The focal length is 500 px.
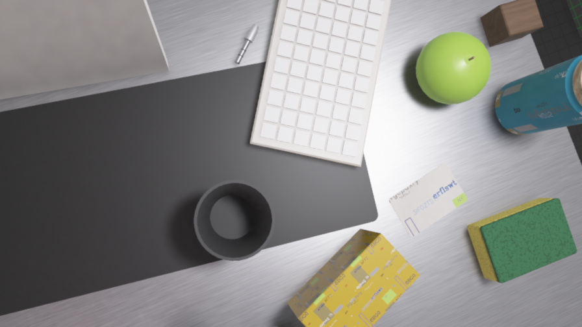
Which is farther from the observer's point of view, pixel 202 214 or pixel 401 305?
pixel 401 305

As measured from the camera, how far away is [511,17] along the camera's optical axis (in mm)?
578

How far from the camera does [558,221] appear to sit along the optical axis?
581 millimetres

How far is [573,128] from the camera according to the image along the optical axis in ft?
5.38

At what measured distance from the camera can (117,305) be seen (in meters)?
0.54

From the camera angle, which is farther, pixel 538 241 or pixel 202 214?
pixel 538 241

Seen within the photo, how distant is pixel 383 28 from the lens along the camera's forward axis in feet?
1.92

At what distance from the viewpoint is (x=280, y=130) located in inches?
21.83

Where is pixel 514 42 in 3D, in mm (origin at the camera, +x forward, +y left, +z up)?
(627, -282, 153)

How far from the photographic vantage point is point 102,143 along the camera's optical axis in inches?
21.30

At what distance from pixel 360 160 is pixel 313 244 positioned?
111 mm

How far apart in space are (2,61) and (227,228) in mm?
269

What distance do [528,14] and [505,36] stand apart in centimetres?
3.6

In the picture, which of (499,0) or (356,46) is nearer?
(356,46)

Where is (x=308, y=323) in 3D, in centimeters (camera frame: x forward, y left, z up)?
(49.0, -1.7, -15.8)

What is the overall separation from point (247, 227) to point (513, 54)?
0.40 meters

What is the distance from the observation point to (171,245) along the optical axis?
0.55m
